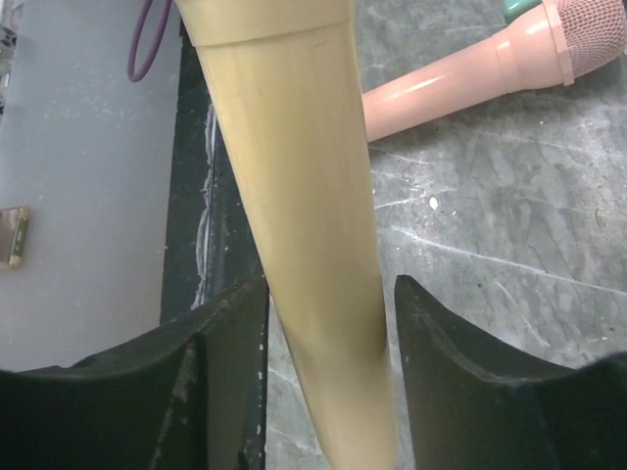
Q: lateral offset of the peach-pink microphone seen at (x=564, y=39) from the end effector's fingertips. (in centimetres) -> 12.1 centimetres right
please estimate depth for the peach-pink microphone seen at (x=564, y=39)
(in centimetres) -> Roughly 22.0 centimetres
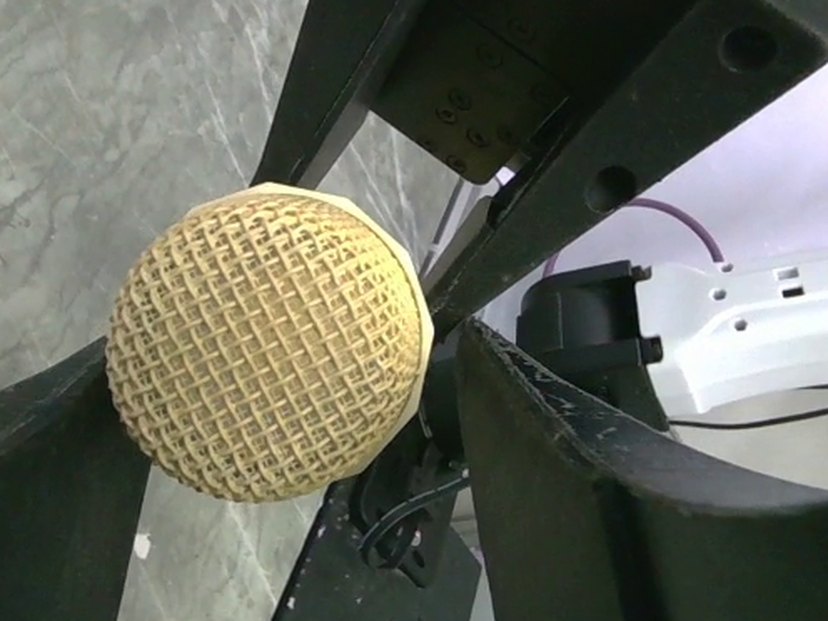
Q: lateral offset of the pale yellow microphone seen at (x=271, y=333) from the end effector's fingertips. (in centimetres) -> 0.3 centimetres left
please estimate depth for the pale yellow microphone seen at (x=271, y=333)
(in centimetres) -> Roughly 10.3 centimetres
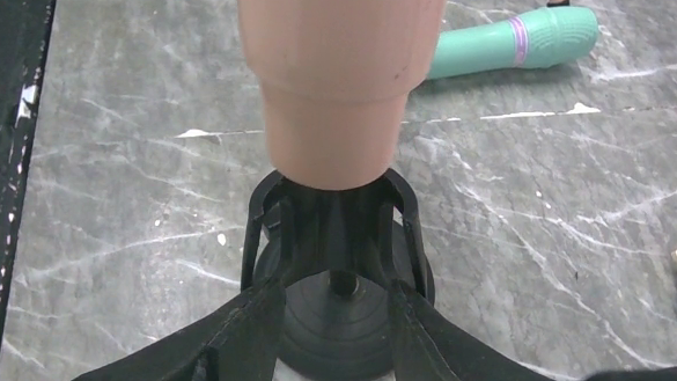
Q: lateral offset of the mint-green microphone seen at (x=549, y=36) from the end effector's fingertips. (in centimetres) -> 15.6 centimetres right
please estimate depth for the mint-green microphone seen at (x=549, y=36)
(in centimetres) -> Roughly 37.7 centimetres
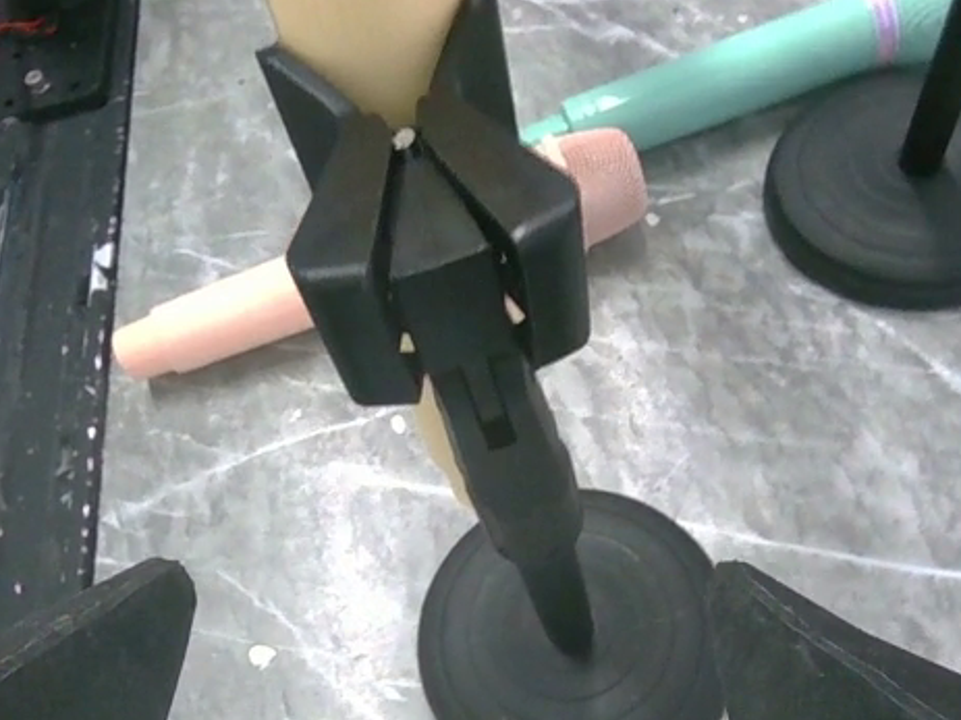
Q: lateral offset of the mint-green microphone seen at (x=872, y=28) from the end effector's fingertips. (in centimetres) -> 17.0 centimetres right
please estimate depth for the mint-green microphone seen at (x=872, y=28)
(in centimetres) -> Roughly 37.3 centimetres
